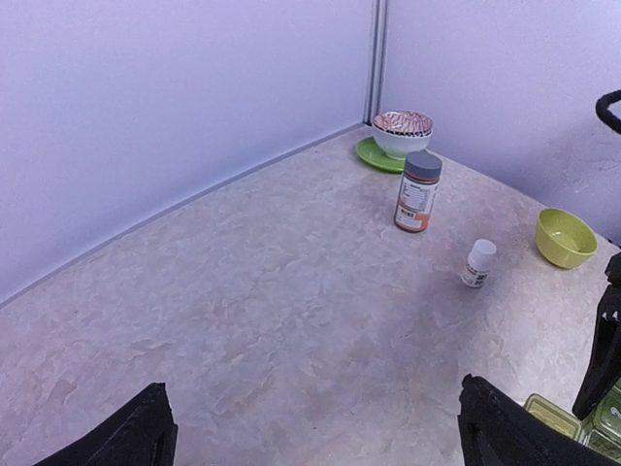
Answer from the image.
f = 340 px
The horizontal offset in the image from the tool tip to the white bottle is 20.5 centimeters to the right.
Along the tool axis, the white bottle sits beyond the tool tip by 26.6 centimeters.
